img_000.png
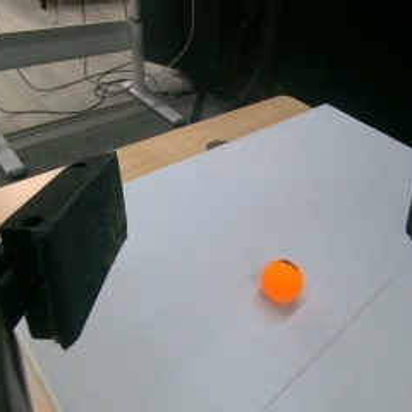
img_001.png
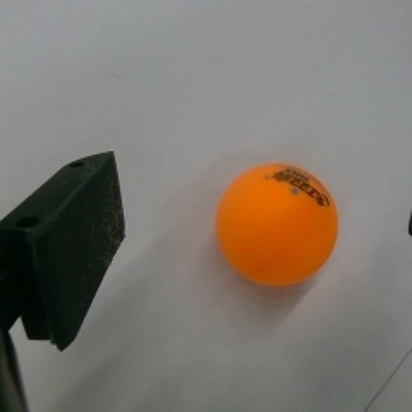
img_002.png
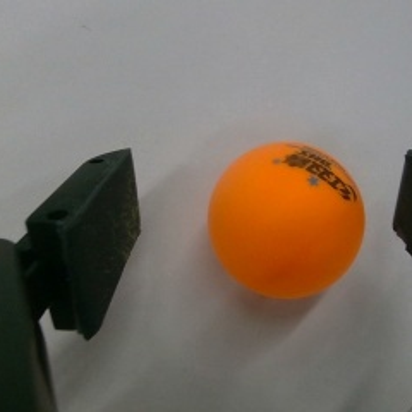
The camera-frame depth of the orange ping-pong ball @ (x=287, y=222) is 8.1 cm.
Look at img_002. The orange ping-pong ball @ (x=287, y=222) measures 3.7 cm across.
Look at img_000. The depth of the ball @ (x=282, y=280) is 33.7 cm.
